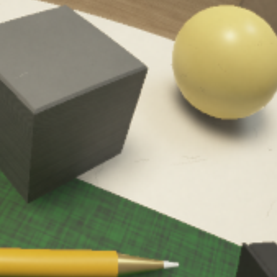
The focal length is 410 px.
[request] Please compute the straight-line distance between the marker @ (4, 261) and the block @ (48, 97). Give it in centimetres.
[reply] 6.4 centimetres
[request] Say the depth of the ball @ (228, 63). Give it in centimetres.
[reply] 20.7 centimetres
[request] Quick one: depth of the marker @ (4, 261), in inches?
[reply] 5.6 inches
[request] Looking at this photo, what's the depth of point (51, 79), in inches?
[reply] 5.9 inches
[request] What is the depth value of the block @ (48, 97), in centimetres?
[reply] 14.3 centimetres
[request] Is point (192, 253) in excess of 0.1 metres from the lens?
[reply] Yes
